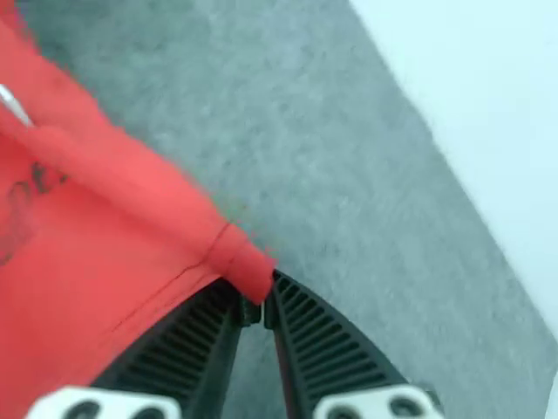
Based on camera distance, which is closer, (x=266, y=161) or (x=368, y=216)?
(x=266, y=161)

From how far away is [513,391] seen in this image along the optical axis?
0.470m

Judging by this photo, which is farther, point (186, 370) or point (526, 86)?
point (526, 86)

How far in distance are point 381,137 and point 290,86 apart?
11.4 centimetres

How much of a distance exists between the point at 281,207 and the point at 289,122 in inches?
2.91

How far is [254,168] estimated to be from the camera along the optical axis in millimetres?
305

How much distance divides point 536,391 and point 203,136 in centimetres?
52.2

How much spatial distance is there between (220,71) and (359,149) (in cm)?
15.0

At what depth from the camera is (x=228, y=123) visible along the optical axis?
0.976 ft

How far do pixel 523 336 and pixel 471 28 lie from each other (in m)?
0.380

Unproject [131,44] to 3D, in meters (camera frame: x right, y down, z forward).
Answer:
(-0.104, -0.110, 0.263)

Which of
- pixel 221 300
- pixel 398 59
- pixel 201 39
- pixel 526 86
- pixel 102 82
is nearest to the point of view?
pixel 221 300

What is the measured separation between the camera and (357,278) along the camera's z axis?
13.80 inches

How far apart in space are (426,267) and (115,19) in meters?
0.351

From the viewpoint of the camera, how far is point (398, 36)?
0.393 m

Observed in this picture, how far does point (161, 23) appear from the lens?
0.277 m

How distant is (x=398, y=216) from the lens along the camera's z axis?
1.293 feet

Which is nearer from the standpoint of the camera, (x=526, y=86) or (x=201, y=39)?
(x=201, y=39)

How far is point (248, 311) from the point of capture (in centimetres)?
12.1

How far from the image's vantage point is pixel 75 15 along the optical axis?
245mm

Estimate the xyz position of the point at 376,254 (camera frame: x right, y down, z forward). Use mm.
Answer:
(83, 42, 369)

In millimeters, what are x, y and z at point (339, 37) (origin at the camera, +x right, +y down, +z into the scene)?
(50, -167, 381)

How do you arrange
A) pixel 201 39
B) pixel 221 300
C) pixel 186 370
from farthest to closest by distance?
pixel 201 39, pixel 221 300, pixel 186 370
